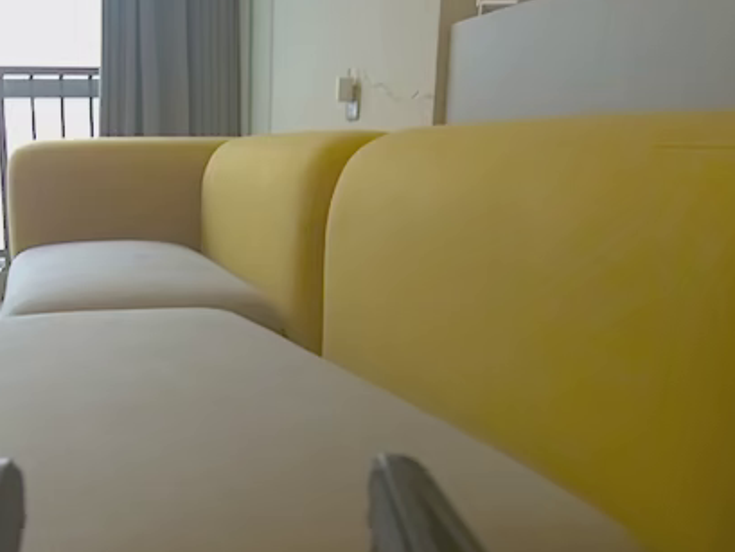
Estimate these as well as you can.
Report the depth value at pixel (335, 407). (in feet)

Roughly 3.2 ft.

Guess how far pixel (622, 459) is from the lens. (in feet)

Roughly 2.7 ft.

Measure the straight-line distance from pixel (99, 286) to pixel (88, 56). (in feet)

Roughly 5.8 ft.

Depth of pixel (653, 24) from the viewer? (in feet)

Roughly 4.2 ft.

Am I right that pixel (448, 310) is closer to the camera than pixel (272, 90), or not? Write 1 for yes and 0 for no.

1

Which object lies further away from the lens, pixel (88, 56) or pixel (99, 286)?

Pixel (88, 56).

